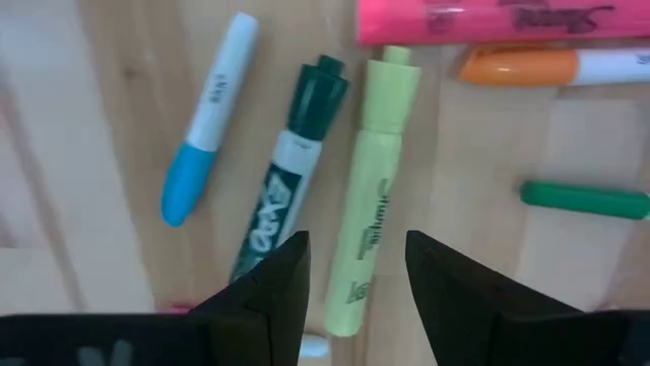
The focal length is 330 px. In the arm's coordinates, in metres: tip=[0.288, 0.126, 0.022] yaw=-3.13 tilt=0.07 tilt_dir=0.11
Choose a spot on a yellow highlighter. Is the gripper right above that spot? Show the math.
Yellow highlighter: pixel (371, 193)
Spot straight below the gripper: (356, 215)
Error right in the image: about 0.005 m
Error up in the image: about 0.009 m
Image right, in the arm's axes = (cos(yaw), sin(yaw)) = (cos(-3.13), sin(-3.13)) = (-1.000, -0.012)
Image up, in the arm's axes = (-sin(yaw), cos(yaw)) = (0.012, -1.000)
Move = error right * image right + error up * image up = 0.005 * (-1.000, -0.012) + 0.009 * (0.012, -1.000) = (-0.005, -0.009) m
Goal = tip + move = (0.288, 0.126) + (-0.005, -0.009) = (0.283, 0.117) m
Length of the move = sqrt((-0.005)^2 + (-0.009)^2) = 0.010 m
Lined up (within 0.02 m)? 0.010 < 0.02, so yes
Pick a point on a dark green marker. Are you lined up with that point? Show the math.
Dark green marker: pixel (289, 193)
Spot straight below the gripper: (356, 215)
Error right in the image: about -0.026 m
Error up in the image: about 0.008 m
Image right, in the arm's axes = (cos(yaw), sin(yaw)) = (cos(-3.13), sin(-3.13)) = (-1.000, -0.012)
Image up, in the arm's axes = (-sin(yaw), cos(yaw)) = (0.012, -1.000)
Move = error right * image right + error up * image up = -0.026 * (-1.000, -0.012) + 0.008 * (0.012, -1.000) = (0.026, -0.008) m
Goal = tip + move = (0.288, 0.126) + (0.026, -0.008) = (0.314, 0.118) m
Length of the move = sqrt(0.026^2 + (-0.008)^2) = 0.027 m
Lined up (within 0.02 m)? 0.027 >= 0.02, so no
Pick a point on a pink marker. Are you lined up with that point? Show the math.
Pink marker: pixel (499, 20)
Spot straight below the gripper: (356, 215)
Error right in the image: about 0.042 m
Error up in the image: about 0.068 m
Image right, in the arm's axes = (cos(yaw), sin(yaw)) = (cos(-3.13), sin(-3.13)) = (-1.000, -0.012)
Image up, in the arm's axes = (-sin(yaw), cos(yaw)) = (0.012, -1.000)
Move = error right * image right + error up * image up = 0.042 * (-1.000, -0.012) + 0.068 * (0.012, -1.000) = (-0.041, -0.069) m
Goal = tip + move = (0.288, 0.126) + (-0.041, -0.069) = (0.247, 0.057) m
Length of the move = sqrt((-0.041)^2 + (-0.069)^2) = 0.080 m
Lined up (within 0.02 m)? 0.080 >= 0.02, so no
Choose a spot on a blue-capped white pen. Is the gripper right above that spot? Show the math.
Blue-capped white pen: pixel (208, 132)
Spot straight below the gripper: (356, 215)
Error right in the image: about -0.057 m
Error up in the image: about 0.030 m
Image right, in the arm's axes = (cos(yaw), sin(yaw)) = (cos(-3.13), sin(-3.13)) = (-1.000, -0.012)
Image up, in the arm's axes = (-sin(yaw), cos(yaw)) = (0.012, -1.000)
Move = error right * image right + error up * image up = -0.057 * (-1.000, -0.012) + 0.030 * (0.012, -1.000) = (0.057, -0.029) m
Goal = tip + move = (0.288, 0.126) + (0.057, -0.029) = (0.345, 0.097) m
Length of the move = sqrt(0.057^2 + (-0.029)^2) = 0.064 m
Lined up (within 0.02 m)? 0.064 >= 0.02, so no
